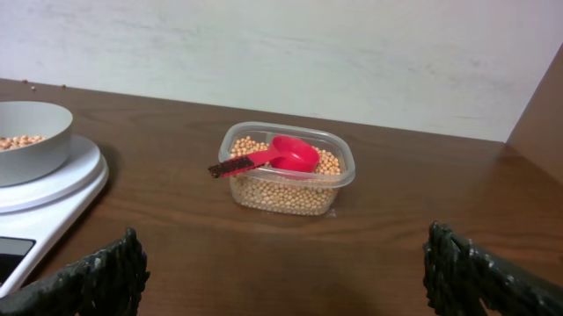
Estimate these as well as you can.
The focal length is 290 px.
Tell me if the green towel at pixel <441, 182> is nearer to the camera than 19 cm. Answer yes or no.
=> I can't spot any green towel.
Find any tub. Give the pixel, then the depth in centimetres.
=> <286, 169>, 30.2 cm
